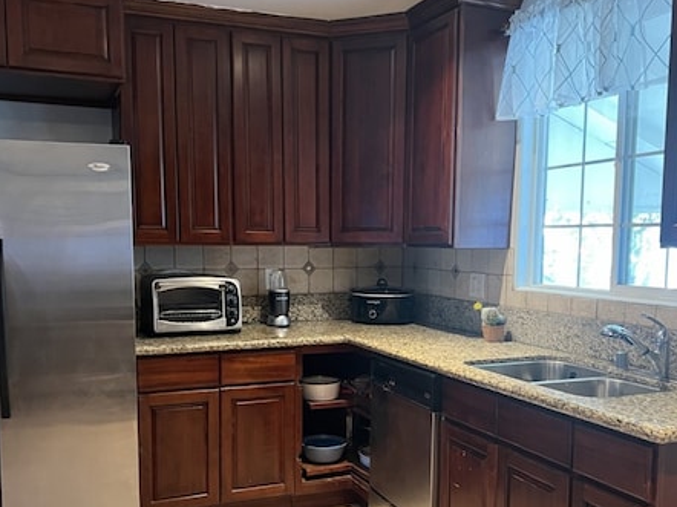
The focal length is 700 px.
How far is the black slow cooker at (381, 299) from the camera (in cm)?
377.0
